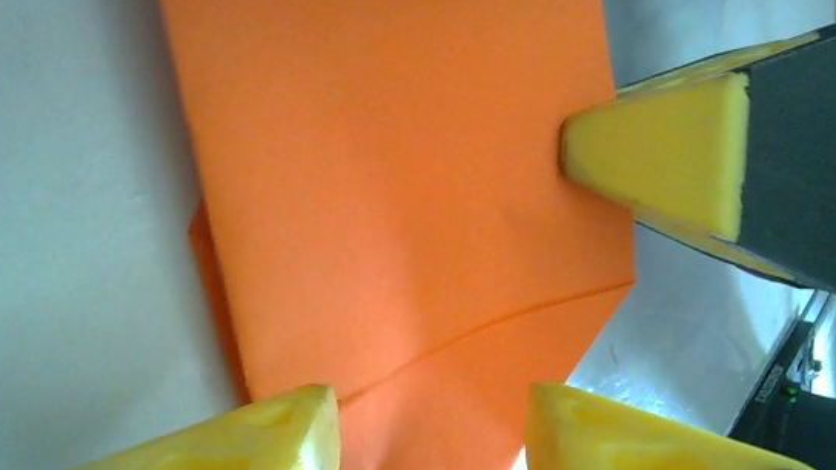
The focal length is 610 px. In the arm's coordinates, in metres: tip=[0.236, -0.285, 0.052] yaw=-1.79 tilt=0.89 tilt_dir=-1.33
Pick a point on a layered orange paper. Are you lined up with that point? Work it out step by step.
Layered orange paper: pixel (381, 2)
Spot straight below the gripper: (315, 366)
Gap right in the picture: about 0.016 m
Gap up in the picture: about 0.068 m
Picture right, in the arm's axes = (cos(yaw), sin(yaw)) = (cos(-1.79), sin(-1.79)) = (-0.217, -0.976)
Picture up, in the arm's axes = (-sin(yaw), cos(yaw)) = (0.976, -0.217)
Move = gap right * picture right + gap up * picture up = 0.016 * (-0.217, -0.976) + 0.068 * (0.976, -0.217) = (0.063, -0.030) m
Goal = tip + move = (0.236, -0.285) + (0.063, -0.030) = (0.299, -0.315) m
Distance to move = sqrt(0.063^2 + (-0.030)^2) = 0.070 m
Lined up (within 0.02 m)? 0.070 >= 0.02, so no
